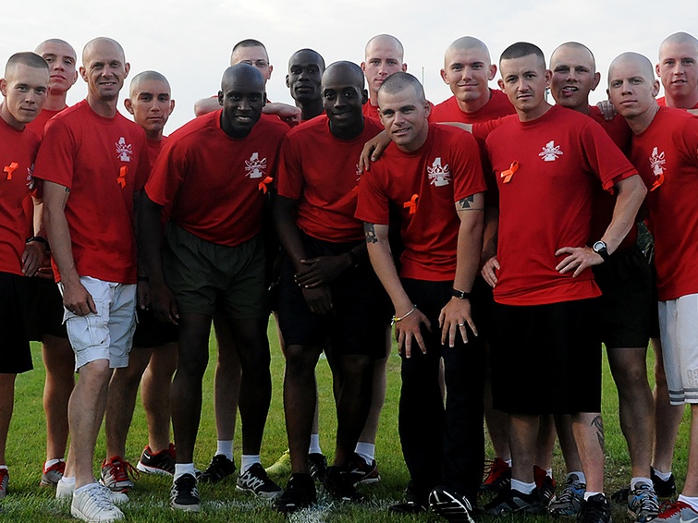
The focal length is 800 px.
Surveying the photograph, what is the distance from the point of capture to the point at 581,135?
14.6 feet

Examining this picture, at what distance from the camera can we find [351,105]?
16.3 ft

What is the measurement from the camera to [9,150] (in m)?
4.83

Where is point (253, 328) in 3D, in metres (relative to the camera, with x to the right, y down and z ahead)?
(-0.63, 0.44, 5.29)

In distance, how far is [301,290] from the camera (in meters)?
5.06

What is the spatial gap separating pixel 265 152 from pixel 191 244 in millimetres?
776

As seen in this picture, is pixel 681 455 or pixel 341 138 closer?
pixel 341 138

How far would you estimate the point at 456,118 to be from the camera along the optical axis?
563 cm

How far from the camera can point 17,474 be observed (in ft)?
19.2

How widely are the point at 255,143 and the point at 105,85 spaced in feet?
3.34

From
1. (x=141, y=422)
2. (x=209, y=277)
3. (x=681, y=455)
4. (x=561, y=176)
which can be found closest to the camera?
(x=561, y=176)

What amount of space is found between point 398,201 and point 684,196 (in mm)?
1633

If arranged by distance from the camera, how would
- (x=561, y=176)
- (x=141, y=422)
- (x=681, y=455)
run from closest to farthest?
(x=561, y=176) < (x=681, y=455) < (x=141, y=422)

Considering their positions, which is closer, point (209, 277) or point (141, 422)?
point (209, 277)

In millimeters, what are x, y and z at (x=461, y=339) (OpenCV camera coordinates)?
(653, 453, 4660)

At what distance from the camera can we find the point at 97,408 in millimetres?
4951

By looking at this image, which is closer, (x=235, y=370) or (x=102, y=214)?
(x=102, y=214)

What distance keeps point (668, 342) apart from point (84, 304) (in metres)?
3.45

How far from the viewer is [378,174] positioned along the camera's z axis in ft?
15.9

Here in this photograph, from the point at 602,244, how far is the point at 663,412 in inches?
61.6

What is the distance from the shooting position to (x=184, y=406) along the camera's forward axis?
16.6 ft

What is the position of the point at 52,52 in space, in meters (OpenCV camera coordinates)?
(-2.25, -1.59, 6.10)

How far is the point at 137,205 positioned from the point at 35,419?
3.98 meters
